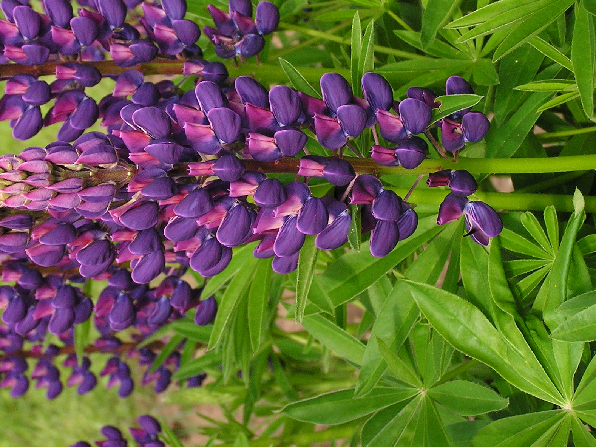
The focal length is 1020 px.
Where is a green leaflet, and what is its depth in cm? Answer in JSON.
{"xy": [481, 341], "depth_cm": 41.5}
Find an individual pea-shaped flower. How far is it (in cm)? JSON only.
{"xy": [473, 217], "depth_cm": 39.7}
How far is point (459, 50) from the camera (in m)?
0.472
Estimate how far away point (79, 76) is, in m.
0.432
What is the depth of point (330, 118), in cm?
38.0
